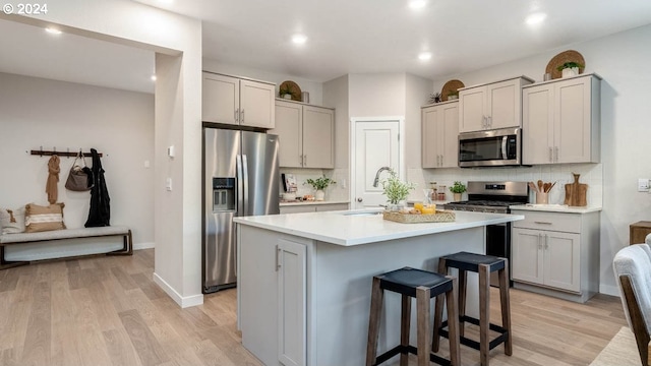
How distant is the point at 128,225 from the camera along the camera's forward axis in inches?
229

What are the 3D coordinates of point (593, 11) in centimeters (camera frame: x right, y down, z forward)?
(238, -152, 314)

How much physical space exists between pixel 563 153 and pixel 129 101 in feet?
20.3

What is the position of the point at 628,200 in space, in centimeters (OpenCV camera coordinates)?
(306, 18, 357)

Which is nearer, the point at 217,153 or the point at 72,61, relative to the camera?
the point at 217,153

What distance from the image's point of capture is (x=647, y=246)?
4.87 feet

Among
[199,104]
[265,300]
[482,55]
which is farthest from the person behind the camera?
[482,55]

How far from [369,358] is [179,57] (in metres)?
3.02

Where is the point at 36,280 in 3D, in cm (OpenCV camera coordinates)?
(-337, 113, 410)

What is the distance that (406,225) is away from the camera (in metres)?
2.23

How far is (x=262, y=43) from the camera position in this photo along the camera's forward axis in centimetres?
394

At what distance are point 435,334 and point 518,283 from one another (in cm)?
200

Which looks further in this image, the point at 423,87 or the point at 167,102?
the point at 423,87

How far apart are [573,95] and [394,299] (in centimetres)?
299

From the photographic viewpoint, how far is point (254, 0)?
118 inches

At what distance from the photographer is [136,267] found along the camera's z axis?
4.68 m

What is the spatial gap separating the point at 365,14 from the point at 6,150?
17.0 feet

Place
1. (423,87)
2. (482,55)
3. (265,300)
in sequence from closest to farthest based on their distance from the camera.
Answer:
(265,300)
(482,55)
(423,87)

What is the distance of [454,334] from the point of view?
6.44ft

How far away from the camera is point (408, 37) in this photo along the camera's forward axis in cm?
377

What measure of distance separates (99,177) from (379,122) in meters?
4.34

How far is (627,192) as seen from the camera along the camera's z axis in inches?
141

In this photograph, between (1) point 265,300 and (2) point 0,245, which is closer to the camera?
(1) point 265,300
